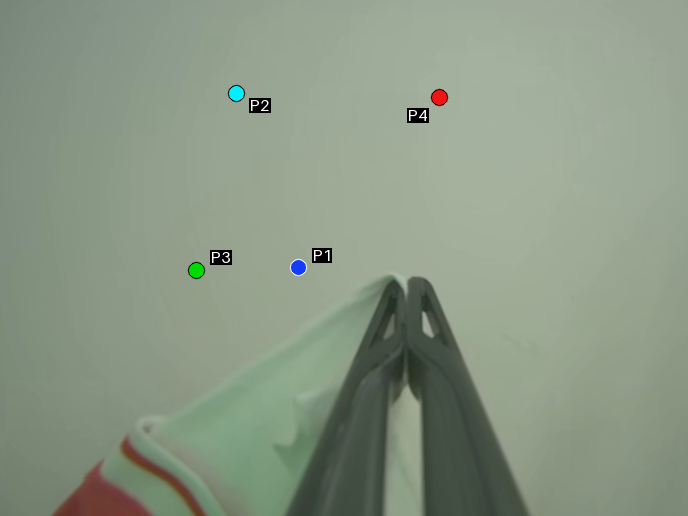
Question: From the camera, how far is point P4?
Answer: approximately 0.465 m

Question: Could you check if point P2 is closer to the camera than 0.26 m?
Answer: no

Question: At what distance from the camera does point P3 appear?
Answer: approximately 0.420 m

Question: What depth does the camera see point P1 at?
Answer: approximately 0.442 m

